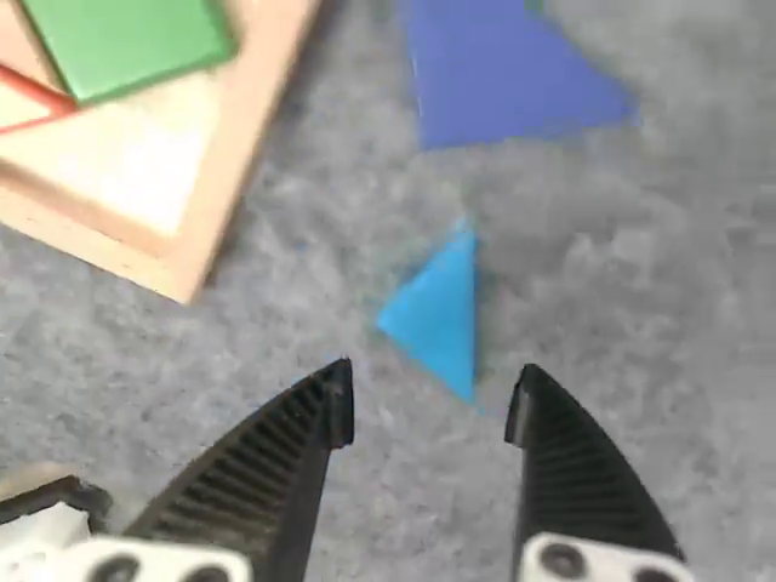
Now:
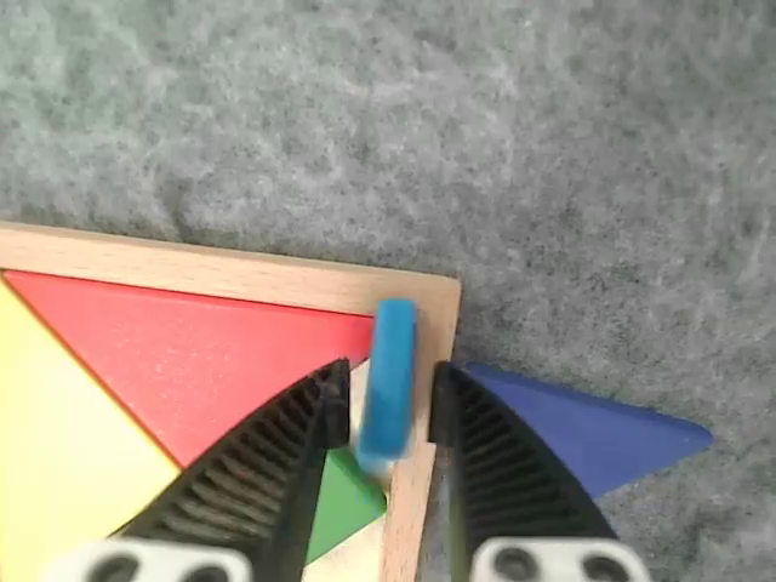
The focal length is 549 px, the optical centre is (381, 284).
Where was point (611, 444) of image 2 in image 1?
[493, 96]
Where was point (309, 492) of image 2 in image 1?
on the gripper
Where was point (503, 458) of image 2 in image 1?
on the gripper
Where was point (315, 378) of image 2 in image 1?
on the gripper
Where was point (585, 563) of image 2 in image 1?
on the gripper
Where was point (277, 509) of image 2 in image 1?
on the gripper
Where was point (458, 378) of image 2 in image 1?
on the gripper
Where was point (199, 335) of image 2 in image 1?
out of view
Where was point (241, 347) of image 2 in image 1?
out of view
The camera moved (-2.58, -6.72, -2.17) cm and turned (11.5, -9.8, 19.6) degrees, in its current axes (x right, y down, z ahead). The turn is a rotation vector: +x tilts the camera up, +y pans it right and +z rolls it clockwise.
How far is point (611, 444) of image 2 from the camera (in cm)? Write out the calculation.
Match in image 1: (493, 96)
Lens distortion: small
With the camera's turn undone = (493, 96) rotated by (-11.5, 9.8, -19.6) degrees = (533, 164)
Parallax in y = 164 - 444 = -280 px
Pixels from centre = 164 - 284 = -120 px
Depth = (focal length · move down - pixels from centre · move ahead) / parallax = (549 · (-6.72) - (-120) · (-2.17)) / (-280) = (-3689.28 - 260.4) / (-280) = -3949.68 / (-280) = 14.1 cm
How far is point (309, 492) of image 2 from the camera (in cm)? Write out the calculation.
Match in image 1: it moves with the camera, so can't triangulate
Depth ≈ 9.9 cm
